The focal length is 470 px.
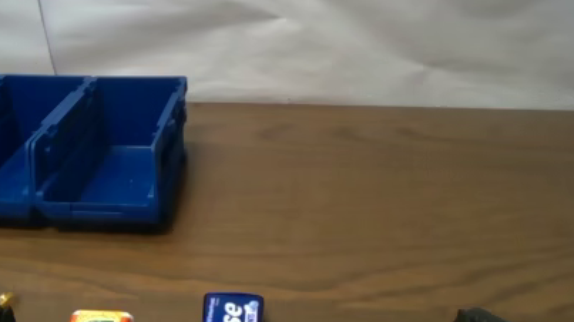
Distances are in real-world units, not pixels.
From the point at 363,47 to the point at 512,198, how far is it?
242mm

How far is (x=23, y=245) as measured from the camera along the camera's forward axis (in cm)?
35.5

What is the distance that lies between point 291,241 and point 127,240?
0.13m

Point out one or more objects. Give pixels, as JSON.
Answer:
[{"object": "blue tray", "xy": [106, 203]}]

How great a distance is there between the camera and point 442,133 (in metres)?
0.57

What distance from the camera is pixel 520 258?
0.39 meters

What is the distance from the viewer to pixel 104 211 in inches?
13.92

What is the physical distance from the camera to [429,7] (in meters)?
0.56

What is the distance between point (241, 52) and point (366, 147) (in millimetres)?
191

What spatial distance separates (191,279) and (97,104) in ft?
0.72

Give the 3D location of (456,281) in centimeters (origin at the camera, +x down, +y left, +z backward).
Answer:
(8.9, -12.4, -35.8)

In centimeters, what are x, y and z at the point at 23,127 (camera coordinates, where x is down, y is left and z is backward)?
(-3.6, 28.6, -47.9)

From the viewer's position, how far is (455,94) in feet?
2.05

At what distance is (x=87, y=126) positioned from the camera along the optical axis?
0.43m

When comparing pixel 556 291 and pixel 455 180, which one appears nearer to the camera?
pixel 556 291

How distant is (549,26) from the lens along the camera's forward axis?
0.58m

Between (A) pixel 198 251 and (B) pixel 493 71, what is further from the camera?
(B) pixel 493 71

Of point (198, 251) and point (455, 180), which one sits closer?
point (198, 251)
